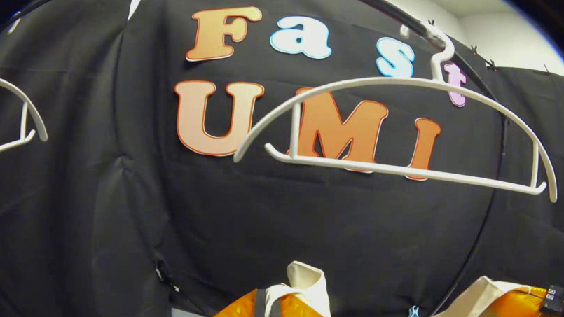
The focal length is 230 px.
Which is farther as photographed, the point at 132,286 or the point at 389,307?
the point at 389,307

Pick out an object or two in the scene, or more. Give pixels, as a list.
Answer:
- cream garment (307, 282)

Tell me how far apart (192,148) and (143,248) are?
52.6 centimetres

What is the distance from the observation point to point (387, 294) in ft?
3.057

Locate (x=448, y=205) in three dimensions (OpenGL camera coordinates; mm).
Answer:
(871, -233, -906)

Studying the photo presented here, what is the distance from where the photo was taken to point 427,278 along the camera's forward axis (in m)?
0.964

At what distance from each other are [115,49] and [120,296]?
113.4 cm

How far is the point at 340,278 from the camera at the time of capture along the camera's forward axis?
86.4 cm

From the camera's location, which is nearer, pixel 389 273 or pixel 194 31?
pixel 194 31

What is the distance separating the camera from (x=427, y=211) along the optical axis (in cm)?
88.9

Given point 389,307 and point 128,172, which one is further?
point 389,307

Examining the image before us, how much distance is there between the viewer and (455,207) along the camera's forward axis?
0.914 meters

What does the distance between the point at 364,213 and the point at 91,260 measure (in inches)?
41.55

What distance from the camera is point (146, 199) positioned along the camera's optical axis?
0.772m

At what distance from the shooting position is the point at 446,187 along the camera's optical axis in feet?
2.921

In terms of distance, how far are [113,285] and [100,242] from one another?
7.67 inches

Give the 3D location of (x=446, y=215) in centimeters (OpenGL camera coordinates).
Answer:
(88.2, -30.0, -91.4)

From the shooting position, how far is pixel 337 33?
757mm
